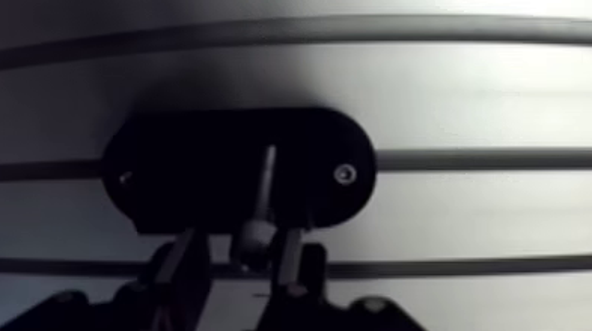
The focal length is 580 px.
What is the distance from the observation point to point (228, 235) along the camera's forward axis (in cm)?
21.6

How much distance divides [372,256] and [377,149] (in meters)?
0.05

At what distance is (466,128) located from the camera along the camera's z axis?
202mm

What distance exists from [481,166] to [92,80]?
151 millimetres

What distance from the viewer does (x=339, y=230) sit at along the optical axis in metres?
0.23

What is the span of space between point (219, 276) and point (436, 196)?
0.319 ft

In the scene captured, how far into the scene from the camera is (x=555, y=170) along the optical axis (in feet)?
0.68

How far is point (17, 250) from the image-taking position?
250mm

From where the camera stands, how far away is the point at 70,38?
0.663 feet

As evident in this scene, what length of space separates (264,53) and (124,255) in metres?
0.11

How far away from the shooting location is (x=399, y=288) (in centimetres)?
23.7

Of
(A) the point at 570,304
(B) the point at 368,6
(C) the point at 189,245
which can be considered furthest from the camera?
(A) the point at 570,304

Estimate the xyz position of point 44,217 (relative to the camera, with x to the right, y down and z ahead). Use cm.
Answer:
(-11.2, 2.2, 23.9)

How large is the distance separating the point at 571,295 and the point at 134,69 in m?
0.20

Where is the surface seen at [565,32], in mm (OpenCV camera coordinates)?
(95, -49, 187)

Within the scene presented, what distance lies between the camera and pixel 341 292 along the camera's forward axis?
0.790ft

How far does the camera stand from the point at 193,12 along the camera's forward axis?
0.634 feet

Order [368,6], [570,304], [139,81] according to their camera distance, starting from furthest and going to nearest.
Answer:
[570,304] → [139,81] → [368,6]

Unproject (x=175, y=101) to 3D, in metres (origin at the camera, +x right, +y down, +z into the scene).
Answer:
(-0.044, -0.024, 0.210)

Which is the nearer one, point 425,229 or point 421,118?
point 421,118

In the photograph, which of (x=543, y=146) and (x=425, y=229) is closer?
(x=543, y=146)

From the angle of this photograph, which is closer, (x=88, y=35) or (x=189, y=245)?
(x=189, y=245)
